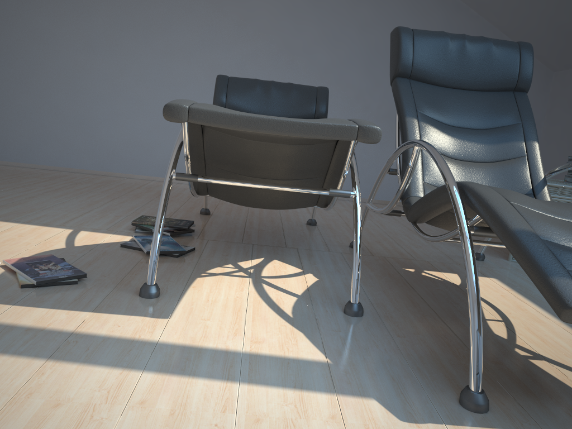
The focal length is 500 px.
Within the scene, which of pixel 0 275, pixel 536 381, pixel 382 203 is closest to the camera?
pixel 536 381

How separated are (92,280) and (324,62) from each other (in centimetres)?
360

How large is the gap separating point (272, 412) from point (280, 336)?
17.1 inches

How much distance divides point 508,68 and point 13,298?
2484 millimetres

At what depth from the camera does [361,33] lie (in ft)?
15.8

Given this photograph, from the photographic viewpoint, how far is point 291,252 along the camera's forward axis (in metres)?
2.70

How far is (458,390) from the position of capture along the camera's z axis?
136 cm

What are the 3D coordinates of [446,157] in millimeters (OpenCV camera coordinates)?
(765, -273, 2358)

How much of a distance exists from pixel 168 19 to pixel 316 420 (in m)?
4.44

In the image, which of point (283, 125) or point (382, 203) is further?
point (382, 203)

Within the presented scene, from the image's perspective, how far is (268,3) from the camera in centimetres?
474

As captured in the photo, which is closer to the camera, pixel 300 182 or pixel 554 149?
pixel 300 182

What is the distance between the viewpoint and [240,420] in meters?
1.11

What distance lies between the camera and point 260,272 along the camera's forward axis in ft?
7.39

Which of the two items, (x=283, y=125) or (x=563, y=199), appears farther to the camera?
(x=563, y=199)

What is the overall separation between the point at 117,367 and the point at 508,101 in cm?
225

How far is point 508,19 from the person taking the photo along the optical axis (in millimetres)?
4580

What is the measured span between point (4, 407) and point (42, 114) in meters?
4.39

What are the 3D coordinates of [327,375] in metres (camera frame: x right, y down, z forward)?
(0.11, 0.44, 1.36)

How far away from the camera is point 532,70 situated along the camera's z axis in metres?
2.56

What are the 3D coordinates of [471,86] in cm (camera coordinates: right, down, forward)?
(97, -67, 259)

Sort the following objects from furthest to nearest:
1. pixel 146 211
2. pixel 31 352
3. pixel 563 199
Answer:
pixel 146 211 → pixel 563 199 → pixel 31 352

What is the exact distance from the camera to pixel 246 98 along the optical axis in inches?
122
